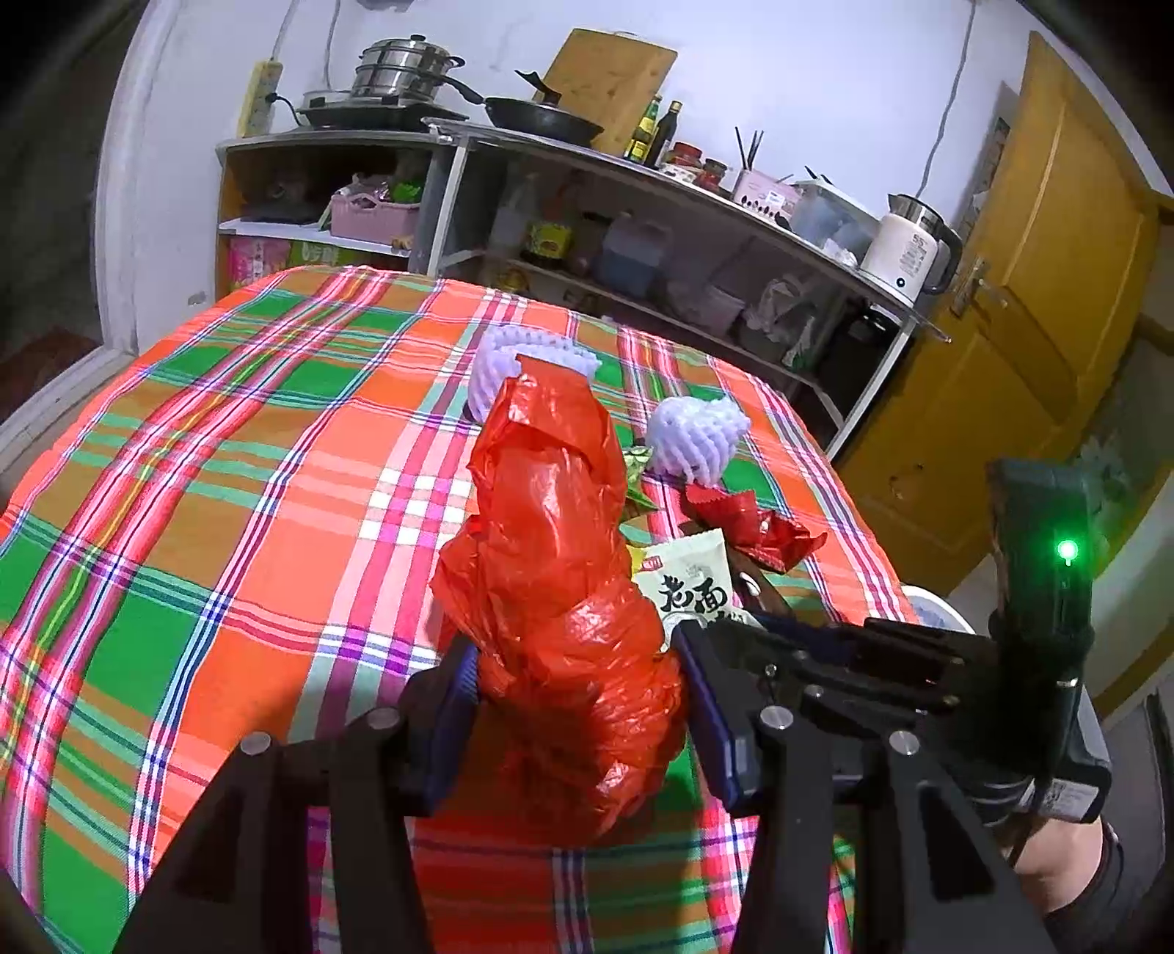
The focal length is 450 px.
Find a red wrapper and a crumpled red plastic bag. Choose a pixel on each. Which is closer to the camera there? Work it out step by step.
Red wrapper: at (756, 519), depth ≈ 23.2 cm
Crumpled red plastic bag: at (557, 588), depth ≈ 9.1 cm
Depths: 9.1 < 23.2
Answer: crumpled red plastic bag
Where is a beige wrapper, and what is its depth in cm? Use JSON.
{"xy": [691, 588], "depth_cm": 20.1}
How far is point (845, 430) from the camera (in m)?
0.906
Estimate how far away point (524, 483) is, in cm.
9.3
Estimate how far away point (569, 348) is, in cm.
24.1
